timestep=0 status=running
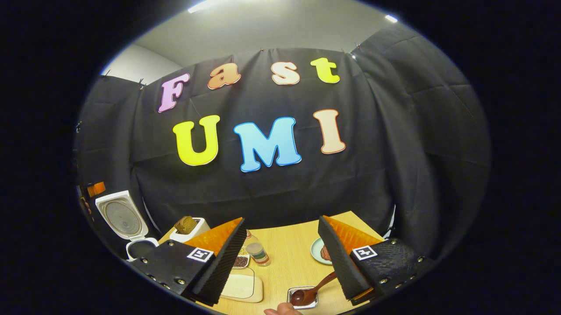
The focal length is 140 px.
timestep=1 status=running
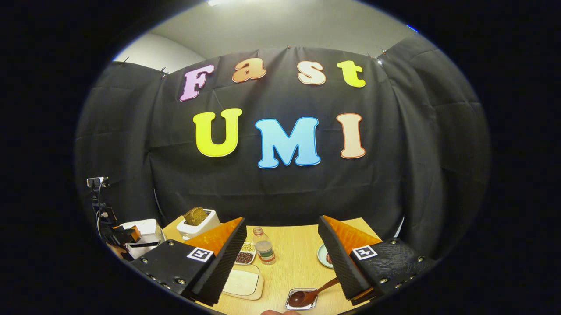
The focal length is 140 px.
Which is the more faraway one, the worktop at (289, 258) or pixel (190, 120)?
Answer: Pixel (190, 120)
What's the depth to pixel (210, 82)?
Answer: 0.729 m
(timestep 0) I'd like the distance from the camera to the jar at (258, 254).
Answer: 0.376 m
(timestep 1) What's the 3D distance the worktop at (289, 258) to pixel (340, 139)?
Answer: 0.746 m
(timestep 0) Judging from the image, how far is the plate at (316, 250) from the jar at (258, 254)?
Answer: 0.239 m
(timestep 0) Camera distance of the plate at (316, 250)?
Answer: 0.448 m
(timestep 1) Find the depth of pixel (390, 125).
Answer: 0.741 m
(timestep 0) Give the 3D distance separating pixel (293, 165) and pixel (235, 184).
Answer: 0.368 m
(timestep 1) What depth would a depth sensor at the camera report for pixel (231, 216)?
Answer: 0.815 m
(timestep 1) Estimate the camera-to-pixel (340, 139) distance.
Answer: 0.773 m
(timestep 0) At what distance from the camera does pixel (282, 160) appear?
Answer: 0.797 m
